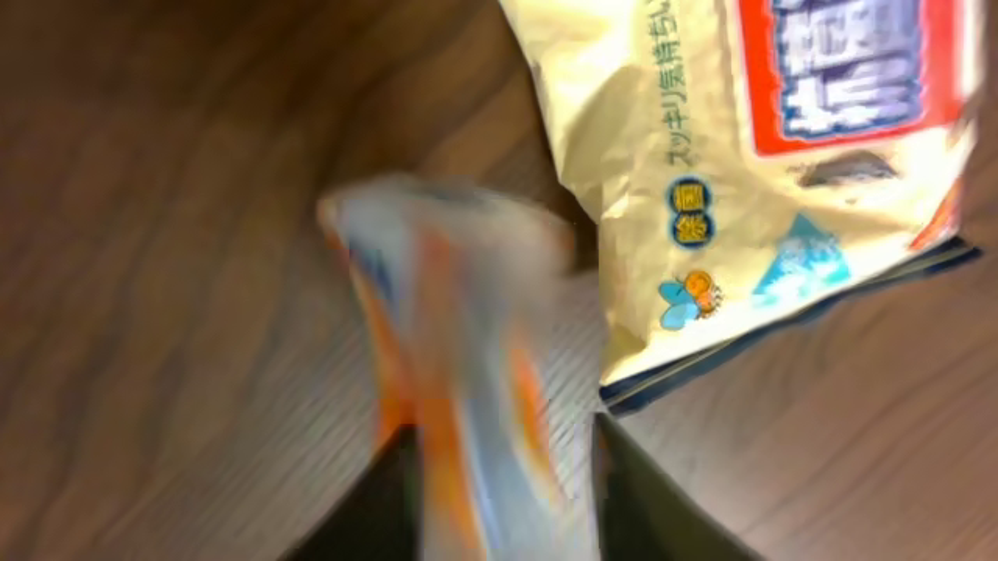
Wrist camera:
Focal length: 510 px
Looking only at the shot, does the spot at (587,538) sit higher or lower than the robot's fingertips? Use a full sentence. The spot at (587,538) is lower in the shot.
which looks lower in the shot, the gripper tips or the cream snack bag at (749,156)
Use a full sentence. In the shot, the gripper tips appear lower than the cream snack bag at (749,156).
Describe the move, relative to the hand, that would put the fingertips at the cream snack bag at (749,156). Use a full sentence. The hand-frame displacement from the fingertips to the cream snack bag at (749,156) is 68 mm right, 45 mm up and 65 mm forward.
